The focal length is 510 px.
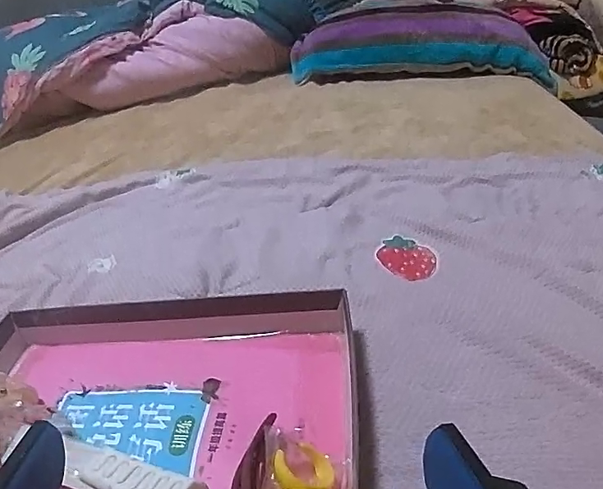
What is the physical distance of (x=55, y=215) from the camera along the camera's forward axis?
629 mm

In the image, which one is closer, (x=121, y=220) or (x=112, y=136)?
(x=121, y=220)

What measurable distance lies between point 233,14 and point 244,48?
0.100 metres

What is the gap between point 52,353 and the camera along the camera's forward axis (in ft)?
1.310

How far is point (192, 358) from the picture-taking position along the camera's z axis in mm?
379

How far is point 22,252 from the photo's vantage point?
554mm

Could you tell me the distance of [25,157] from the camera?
1.033 m

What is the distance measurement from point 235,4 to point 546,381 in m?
1.200

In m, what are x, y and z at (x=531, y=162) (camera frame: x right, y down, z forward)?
(0.312, -0.116, 0.627)

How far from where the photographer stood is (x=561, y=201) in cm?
52.4

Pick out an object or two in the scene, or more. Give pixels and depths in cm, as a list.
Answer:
- white comb clip (134, 479): 23.6 cm
- maroon clip (255, 479): 24.1 cm
- purple strawberry blanket (577, 331): 34.0 cm
- shallow box (352, 405): 28.7 cm

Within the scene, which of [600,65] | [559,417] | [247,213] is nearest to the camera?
[559,417]

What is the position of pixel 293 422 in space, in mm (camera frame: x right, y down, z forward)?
(-4, 115, 312)

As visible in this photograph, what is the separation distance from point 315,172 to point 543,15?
1182 mm

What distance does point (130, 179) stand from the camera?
27.83 inches

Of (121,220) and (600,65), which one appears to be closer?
(121,220)

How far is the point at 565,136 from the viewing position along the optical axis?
2.366 ft

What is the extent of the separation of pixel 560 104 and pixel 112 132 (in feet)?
3.109
